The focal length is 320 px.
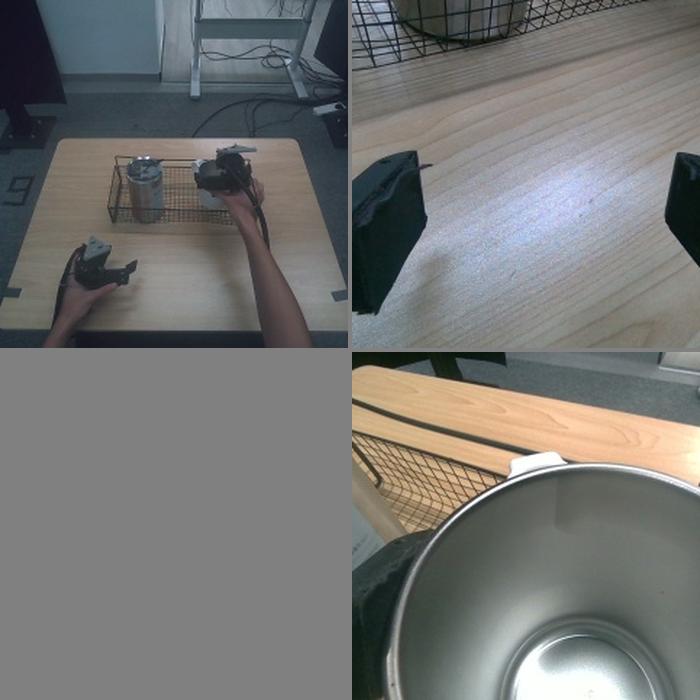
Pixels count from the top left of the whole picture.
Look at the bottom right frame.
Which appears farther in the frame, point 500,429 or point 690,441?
point 500,429

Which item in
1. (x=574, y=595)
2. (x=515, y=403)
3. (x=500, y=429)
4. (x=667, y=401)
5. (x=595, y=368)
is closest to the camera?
(x=574, y=595)

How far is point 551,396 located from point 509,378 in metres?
0.293

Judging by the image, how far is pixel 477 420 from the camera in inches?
15.30

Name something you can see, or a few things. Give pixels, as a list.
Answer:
- stainless steel cup (609, 570)

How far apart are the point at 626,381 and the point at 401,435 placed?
1.384 metres

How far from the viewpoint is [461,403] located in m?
0.416

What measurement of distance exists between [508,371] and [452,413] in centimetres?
146.1

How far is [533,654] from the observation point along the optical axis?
10.0cm

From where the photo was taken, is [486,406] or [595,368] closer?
[486,406]

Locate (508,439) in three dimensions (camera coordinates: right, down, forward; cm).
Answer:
(-2.0, -9.7, 35.9)

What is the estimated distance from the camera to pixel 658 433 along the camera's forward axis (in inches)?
12.88

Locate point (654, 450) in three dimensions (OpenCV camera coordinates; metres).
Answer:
(0.132, -0.078, 0.314)

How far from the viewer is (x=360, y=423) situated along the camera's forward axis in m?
0.421

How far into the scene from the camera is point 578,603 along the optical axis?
9.7cm

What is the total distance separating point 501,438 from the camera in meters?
0.363

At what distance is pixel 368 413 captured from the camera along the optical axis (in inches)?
17.06

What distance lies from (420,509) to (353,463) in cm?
14.5
